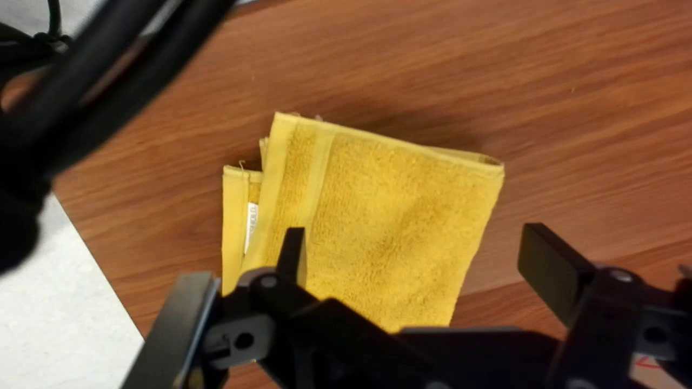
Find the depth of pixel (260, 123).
0.257 m
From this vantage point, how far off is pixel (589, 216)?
0.290 m
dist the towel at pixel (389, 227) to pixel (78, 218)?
0.217 m
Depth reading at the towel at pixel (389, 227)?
0.257 m
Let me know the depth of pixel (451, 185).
0.241 m
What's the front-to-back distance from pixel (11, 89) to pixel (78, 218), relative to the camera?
0.036 m
